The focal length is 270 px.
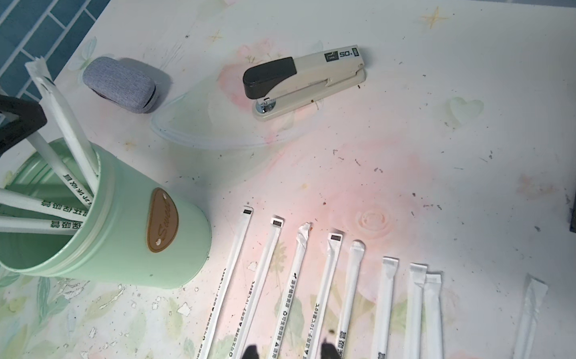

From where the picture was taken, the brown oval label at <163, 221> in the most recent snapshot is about 0.251 m away.
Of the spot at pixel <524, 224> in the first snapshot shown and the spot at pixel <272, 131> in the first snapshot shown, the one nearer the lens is the spot at pixel <524, 224> in the first snapshot shown.
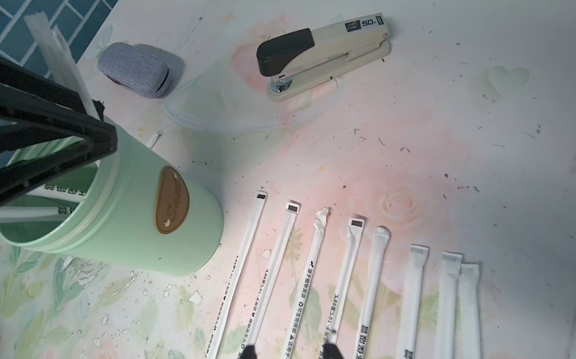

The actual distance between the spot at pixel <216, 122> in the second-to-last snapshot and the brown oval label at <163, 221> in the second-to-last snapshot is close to 0.192 m.
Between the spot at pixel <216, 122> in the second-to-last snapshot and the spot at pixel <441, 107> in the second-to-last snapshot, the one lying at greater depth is the spot at pixel <216, 122> in the second-to-last snapshot.
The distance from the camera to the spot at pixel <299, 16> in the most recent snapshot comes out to 0.410 m.
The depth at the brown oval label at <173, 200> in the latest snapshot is 0.238 m.
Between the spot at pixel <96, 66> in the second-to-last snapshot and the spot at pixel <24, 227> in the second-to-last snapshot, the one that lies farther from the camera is the spot at pixel <96, 66> in the second-to-last snapshot.
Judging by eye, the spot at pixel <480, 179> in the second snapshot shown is 0.252 m from the camera.
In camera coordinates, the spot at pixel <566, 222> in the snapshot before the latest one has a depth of 0.250 m.
